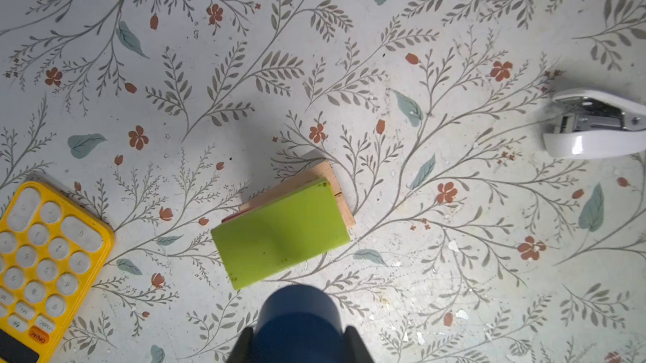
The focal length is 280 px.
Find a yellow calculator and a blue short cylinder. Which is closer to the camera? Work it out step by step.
Yellow calculator: pixel (42, 258), depth: about 22.1 cm
Blue short cylinder: pixel (298, 339), depth: about 8.5 cm
Comparison: 8.5 < 22.1
Answer: blue short cylinder
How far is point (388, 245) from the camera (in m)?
0.22
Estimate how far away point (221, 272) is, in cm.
22.6
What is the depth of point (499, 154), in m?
0.20
